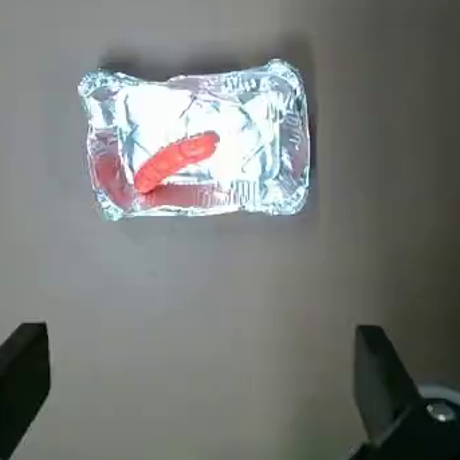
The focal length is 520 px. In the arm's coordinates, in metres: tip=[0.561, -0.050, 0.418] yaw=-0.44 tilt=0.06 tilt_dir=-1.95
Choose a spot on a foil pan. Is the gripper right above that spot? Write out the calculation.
Foil pan: pixel (252, 140)
Going straight down, the gripper lands at: (230, 141)
Error right in the image ≈ 0.024 m
Error up in the image ≈ 0.001 m
Image right, in the arm's axes = (cos(yaw), sin(yaw)) = (cos(-0.44), sin(-0.44)) = (0.905, -0.426)
Image up, in the arm's axes = (-sin(yaw), cos(yaw)) = (0.426, 0.905)
Move = error right * image right + error up * image up = 0.024 * (0.905, -0.426) + 0.001 * (0.426, 0.905) = (0.022, -0.009) m
New position = tip + move = (0.561, -0.050) + (0.022, -0.009) = (0.583, -0.059) m
Length of the move = sqrt(0.022^2 + (-0.009)^2) = 0.024 m
Lined up (within 0.02 m)? 0.024 >= 0.02, so no
